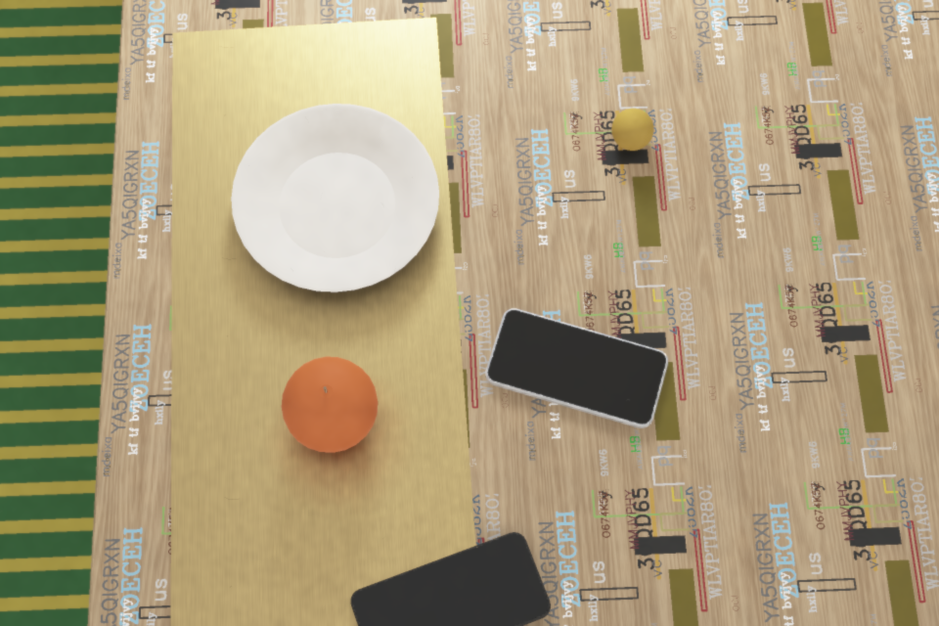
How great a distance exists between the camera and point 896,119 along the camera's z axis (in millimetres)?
1310

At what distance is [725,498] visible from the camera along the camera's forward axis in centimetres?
117.9

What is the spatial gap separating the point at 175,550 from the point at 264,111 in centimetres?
42.6

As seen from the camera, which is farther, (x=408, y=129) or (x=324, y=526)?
(x=408, y=129)

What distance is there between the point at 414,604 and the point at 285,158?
17.08 inches

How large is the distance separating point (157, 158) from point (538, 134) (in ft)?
1.192

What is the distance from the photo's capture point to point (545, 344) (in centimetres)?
121.7

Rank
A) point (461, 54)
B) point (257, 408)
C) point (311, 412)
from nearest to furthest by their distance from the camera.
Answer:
1. point (311, 412)
2. point (257, 408)
3. point (461, 54)

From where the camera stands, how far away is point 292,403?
3.722 feet

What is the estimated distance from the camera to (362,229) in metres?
1.258

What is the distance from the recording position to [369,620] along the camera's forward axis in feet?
3.705

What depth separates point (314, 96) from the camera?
131.1 centimetres

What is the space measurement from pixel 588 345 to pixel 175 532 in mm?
396

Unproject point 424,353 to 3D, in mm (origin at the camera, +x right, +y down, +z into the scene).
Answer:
(-40, 37, 1220)

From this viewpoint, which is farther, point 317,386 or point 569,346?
point 569,346

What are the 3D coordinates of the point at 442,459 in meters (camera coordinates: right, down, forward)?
(-0.024, 0.128, 1.186)

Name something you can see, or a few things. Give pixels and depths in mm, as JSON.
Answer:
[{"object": "ball", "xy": [632, 129], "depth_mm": 1261}]

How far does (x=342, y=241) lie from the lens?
1254 mm
